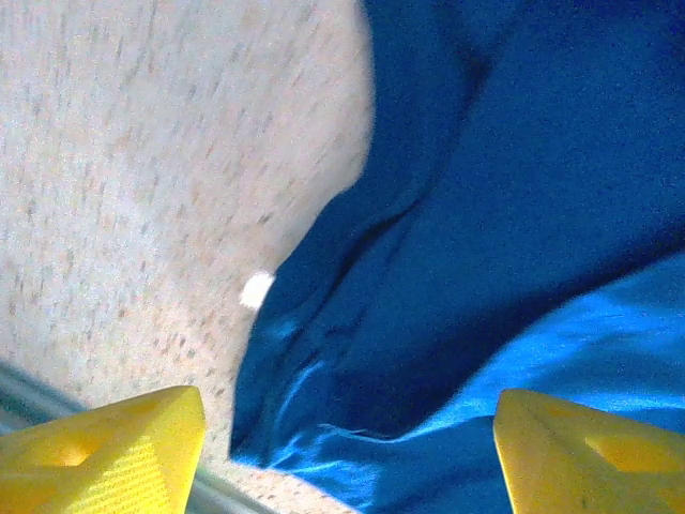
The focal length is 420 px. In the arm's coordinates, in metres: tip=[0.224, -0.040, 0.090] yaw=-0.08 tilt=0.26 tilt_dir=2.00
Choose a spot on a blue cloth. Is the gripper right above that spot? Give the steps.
Blue cloth: at (503, 248)
Where the gripper would land: (374, 297)
Error right in the picture ≈ 0.046 m
Error up in the picture ≈ 0.022 m
Picture right, in the arm's axes = (cos(yaw), sin(yaw)) = (cos(-0.08), sin(-0.08)) = (0.997, -0.080)
Picture up, in the arm's axes = (-sin(yaw), cos(yaw)) = (0.080, 0.997)
Move = error right × picture right + error up × picture up = 0.046 × (0.997, -0.080) + 0.022 × (0.080, 0.997) = (0.048, 0.018) m
Target = tip + move = (0.224, -0.040) + (0.048, 0.018) = (0.272, -0.022) m
Length of the move = √(0.048² + 0.018²) = 0.051 m
Lined up (within 0.02 m)? 0.051 ≥ 0.02, so no
